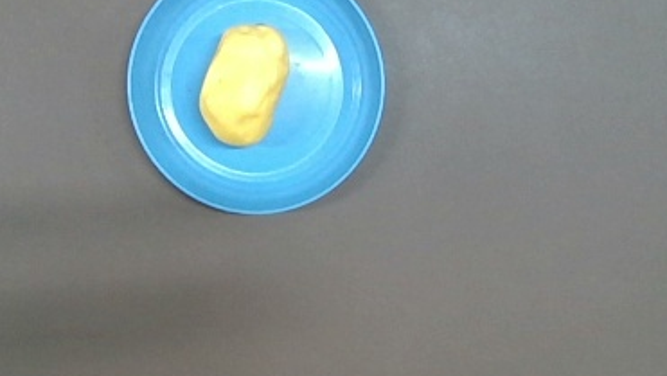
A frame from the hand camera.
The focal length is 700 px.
[request] Should I tell someone to clear more table space for the plate near column 162, row 128 than for the potato?
[reply] Yes
[request] If someone claimed the potato is larger than the plate near column 162, row 128, would they be in error?
[reply] Yes
